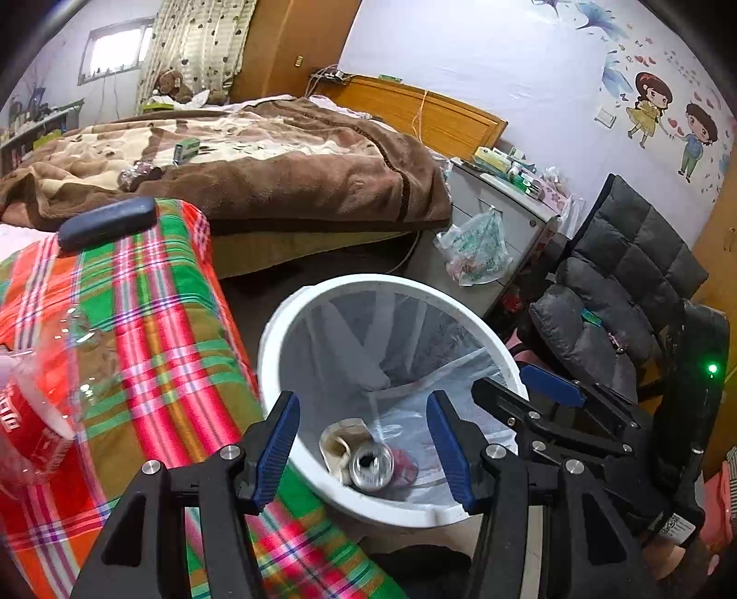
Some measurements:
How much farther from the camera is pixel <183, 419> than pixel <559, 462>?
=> Roughly 0.056 m farther from the camera.
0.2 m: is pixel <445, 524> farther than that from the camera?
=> No.
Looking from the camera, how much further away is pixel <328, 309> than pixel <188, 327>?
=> Roughly 0.086 m farther from the camera.
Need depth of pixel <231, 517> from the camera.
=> Roughly 0.051 m from the viewpoint.
